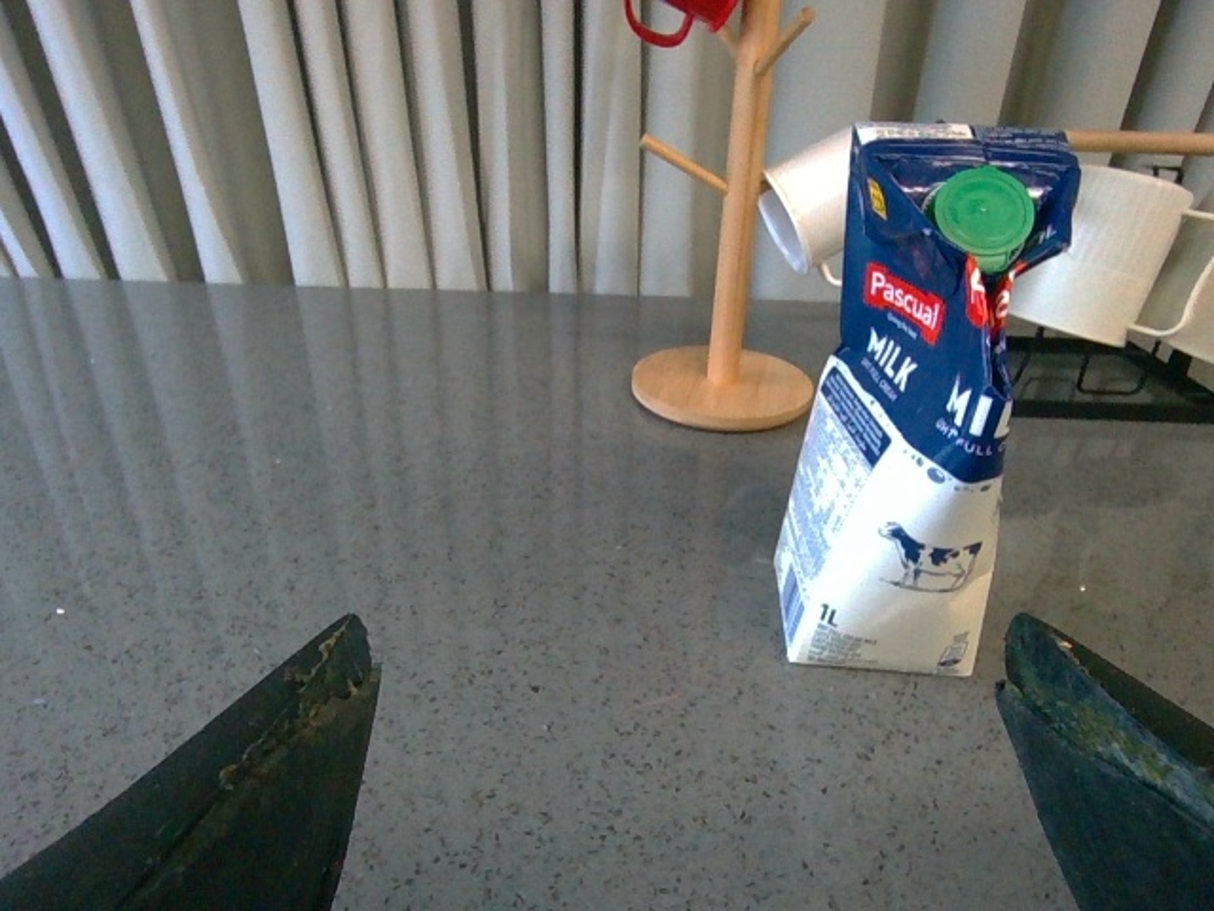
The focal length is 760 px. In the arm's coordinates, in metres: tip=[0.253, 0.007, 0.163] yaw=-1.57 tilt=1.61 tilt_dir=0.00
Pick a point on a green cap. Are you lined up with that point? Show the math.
Green cap: pixel (983, 213)
Where the gripper would land if it went straight down: below the picture
Offset right in the picture ≈ 0.107 m
Offset up in the picture ≈ 0.161 m
Picture right, in the arm's axes = (cos(yaw), sin(yaw)) = (cos(-1.57), sin(-1.57)) = (0.001, -1.000)
Picture up, in the arm's axes = (-sin(yaw), cos(yaw)) = (1.000, 0.001)
Move = offset right × picture right + offset up × picture up = 0.107 × (0.001, -1.000) + 0.161 × (1.000, 0.001) = (0.161, -0.107) m
Target = tip + move = (0.253, 0.007) + (0.161, -0.107) = (0.414, -0.100) m
Distance to move = √(0.161² + (-0.107)²) = 0.193 m
Lined up (within 0.02 m)? 0.193 ≥ 0.02, so no
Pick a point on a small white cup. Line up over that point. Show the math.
Small white cup: pixel (803, 204)
Where the gripper would land if it went straight down: below the picture
Offset right in the picture ≈ 0.111 m
Offset up in the picture ≈ 0.389 m
Picture right, in the arm's axes = (cos(yaw), sin(yaw)) = (cos(-1.57), sin(-1.57)) = (0.001, -1.000)
Picture up, in the arm's axes = (-sin(yaw), cos(yaw)) = (1.000, 0.001)
Move = offset right × picture right + offset up × picture up = 0.111 × (0.001, -1.000) + 0.389 × (1.000, 0.001) = (0.389, -0.111) m
Target = tip + move = (0.253, 0.007) + (0.389, -0.111) = (0.642, -0.104) m
Distance to move = √(0.389² + (-0.111)²) = 0.405 m
Lined up already (within 0.02 m)? 0.405 ≥ 0.02, so no
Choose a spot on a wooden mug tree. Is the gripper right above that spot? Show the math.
Wooden mug tree: pixel (717, 384)
Where the gripper would land if it went straight down: below the picture
Offset right in the picture ≈ 0.076 m
Offset up in the picture ≈ 0.413 m
Picture right, in the arm's axes = (cos(yaw), sin(yaw)) = (cos(-1.57), sin(-1.57)) = (0.001, -1.000)
Picture up, in the arm's axes = (-sin(yaw), cos(yaw)) = (1.000, 0.001)
Move = offset right × picture right + offset up × picture up = 0.076 × (0.001, -1.000) + 0.413 × (1.000, 0.001) = (0.413, -0.076) m
Target = tip + move = (0.253, 0.007) + (0.413, -0.076) = (0.666, -0.069) m
Distance to move = √(0.413² + (-0.076)²) = 0.420 m
Lined up (within 0.02 m)? 0.420 ≥ 0.02, so no
